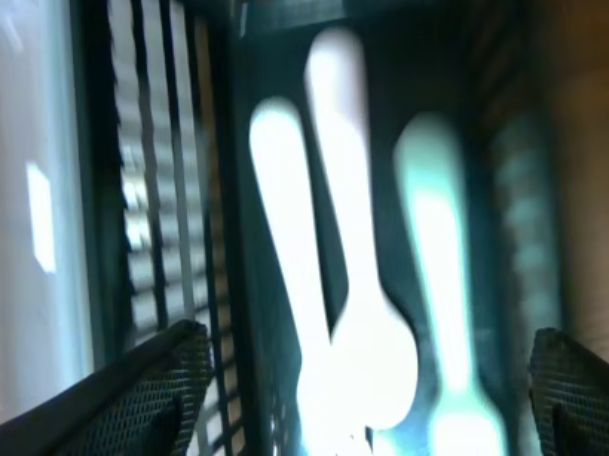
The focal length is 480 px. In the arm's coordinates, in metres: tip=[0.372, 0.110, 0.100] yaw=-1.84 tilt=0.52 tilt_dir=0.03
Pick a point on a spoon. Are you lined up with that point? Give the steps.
Spoon: at (373, 337)
Where the gripper would land: (408, 290)
Error right in the image ≈ -0.013 m
Error up in the image ≈ -0.019 m
Image right, in the arm's axes = (cos(yaw), sin(yaw)) = (cos(-1.84), sin(-1.84)) = (-0.266, -0.964)
Image up, in the arm's axes = (-sin(yaw), cos(yaw)) = (0.964, -0.266)
Move = error right * image right + error up * image up = -0.013 * (-0.266, -0.964) + (-0.019) * (0.964, -0.266) = (-0.015, 0.018) m
Target = tip + move = (0.372, 0.110) + (-0.015, 0.018) = (0.357, 0.128) m
Distance to move = sqrt((-0.015)^2 + 0.018^2) = 0.023 m
Lined up (within 0.02 m)? 0.023 >= 0.02, so no
